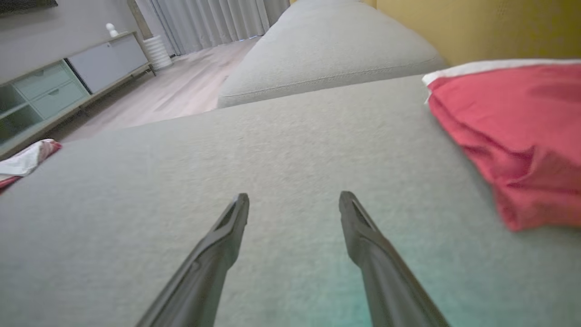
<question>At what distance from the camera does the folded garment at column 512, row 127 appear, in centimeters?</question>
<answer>Seen from the camera, the folded garment at column 512, row 127 lies at a depth of 13.4 centimeters.</answer>
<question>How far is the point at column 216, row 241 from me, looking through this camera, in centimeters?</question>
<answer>The z-distance from the camera to the point at column 216, row 241 is 7.8 centimeters.</answer>
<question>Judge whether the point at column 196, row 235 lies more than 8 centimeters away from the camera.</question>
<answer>Yes</answer>
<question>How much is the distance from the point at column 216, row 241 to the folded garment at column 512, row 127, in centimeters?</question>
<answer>The point at column 216, row 241 and the folded garment at column 512, row 127 sit about 18.1 centimeters from each other.</answer>
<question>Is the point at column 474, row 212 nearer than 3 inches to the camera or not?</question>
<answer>No</answer>
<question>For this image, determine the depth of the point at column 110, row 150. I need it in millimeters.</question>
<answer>Relative to the camera, the point at column 110, row 150 sits at a depth of 330 millimeters.</answer>
